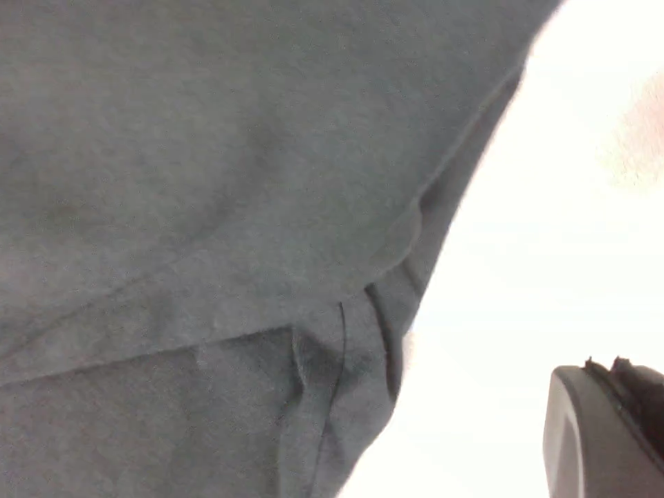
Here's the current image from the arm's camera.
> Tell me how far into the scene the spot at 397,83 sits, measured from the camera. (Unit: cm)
15.9 cm.
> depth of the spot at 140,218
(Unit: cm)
13.6 cm.
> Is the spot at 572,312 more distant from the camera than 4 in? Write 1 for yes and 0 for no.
1
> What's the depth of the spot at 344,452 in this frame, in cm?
16.5 cm.
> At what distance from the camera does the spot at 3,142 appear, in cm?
12.8 cm.
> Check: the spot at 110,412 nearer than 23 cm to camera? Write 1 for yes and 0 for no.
1
